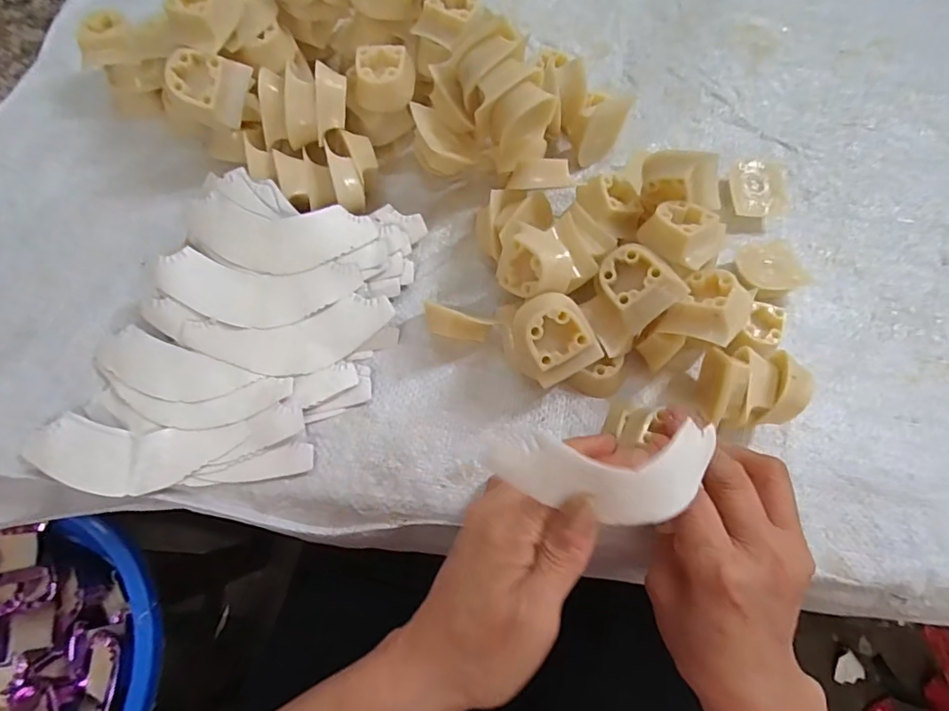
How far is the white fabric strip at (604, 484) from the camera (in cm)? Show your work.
Edges: (488, 465), (715, 448)
True span ≈ 9.4 cm
Span in the image = √((715 - 488)² + (465 - 448)²) = 228 px
Focal length ≈ 510 px
Depth = focal length · true span / span in the image = 510 · 9.4 / 228 = 21.0 cm
